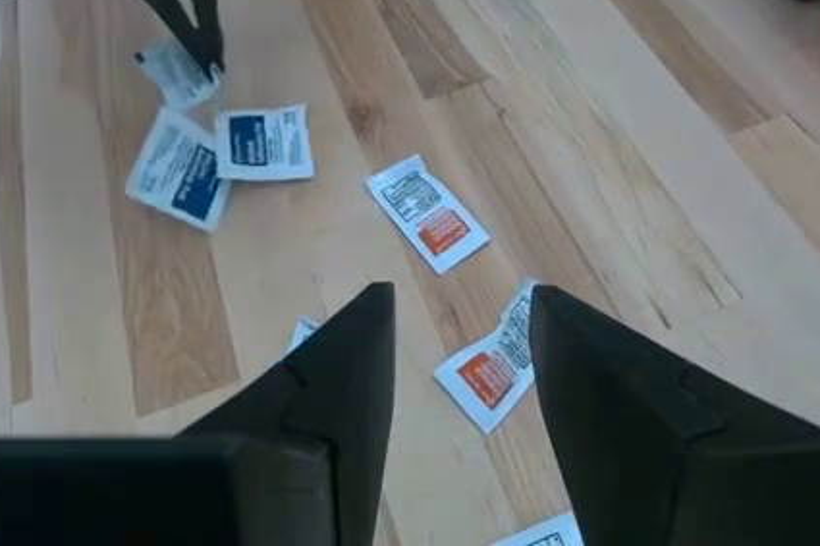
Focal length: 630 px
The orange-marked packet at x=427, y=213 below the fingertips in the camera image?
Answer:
no
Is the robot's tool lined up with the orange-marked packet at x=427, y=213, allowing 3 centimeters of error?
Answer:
no
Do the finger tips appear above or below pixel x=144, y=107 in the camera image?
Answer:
below
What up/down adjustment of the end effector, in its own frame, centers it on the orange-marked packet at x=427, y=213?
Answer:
down: 5.8 centimeters
